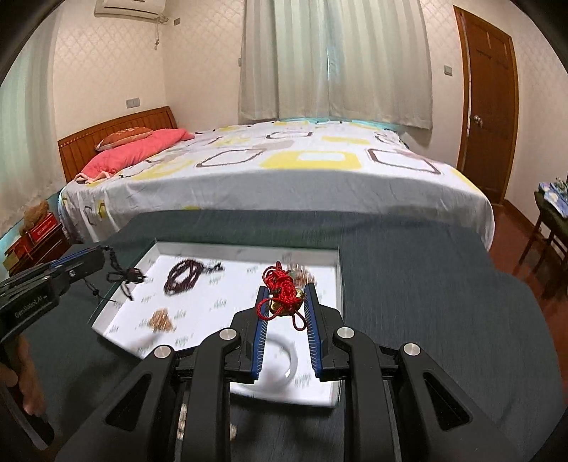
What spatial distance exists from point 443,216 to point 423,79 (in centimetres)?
160.7

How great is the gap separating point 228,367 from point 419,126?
199.6 centimetres

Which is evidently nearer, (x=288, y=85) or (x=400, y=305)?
(x=400, y=305)

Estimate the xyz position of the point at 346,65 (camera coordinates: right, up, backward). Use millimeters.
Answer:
(462, 1337, -1240)

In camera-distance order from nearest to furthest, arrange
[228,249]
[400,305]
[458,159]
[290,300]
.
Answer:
[290,300], [400,305], [228,249], [458,159]

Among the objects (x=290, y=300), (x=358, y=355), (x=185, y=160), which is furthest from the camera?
(x=185, y=160)

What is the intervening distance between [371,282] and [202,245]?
0.267 m

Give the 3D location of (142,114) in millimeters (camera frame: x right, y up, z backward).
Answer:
(-1341, 1148, -1452)

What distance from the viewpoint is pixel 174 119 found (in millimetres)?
1842

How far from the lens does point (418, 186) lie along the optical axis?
42.0cm

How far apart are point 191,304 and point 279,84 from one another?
5.851ft

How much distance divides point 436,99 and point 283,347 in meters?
2.094

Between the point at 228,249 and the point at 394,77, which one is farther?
the point at 394,77

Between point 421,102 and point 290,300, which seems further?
point 421,102

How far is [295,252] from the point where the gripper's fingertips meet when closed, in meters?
0.185

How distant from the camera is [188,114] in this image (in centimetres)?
180.2

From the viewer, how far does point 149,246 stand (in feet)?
1.115

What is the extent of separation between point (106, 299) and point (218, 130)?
5.955 feet

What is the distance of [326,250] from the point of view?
0.995 ft

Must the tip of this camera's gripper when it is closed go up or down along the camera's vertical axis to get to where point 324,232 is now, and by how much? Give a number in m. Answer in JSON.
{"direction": "up", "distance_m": 0.048}

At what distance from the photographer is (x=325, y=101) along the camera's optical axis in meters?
1.478

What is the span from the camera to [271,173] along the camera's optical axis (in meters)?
0.498

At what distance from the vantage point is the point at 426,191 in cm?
41.8

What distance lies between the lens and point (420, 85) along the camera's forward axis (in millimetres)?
1179

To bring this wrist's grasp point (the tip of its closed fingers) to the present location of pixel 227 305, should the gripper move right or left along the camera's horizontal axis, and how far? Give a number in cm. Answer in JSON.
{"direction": "left", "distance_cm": 7.9}

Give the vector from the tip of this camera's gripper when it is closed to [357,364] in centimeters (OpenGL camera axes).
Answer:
(2.1, -0.4, 7.1)

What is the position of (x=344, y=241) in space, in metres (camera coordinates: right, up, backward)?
(0.104, -0.006, -0.383)
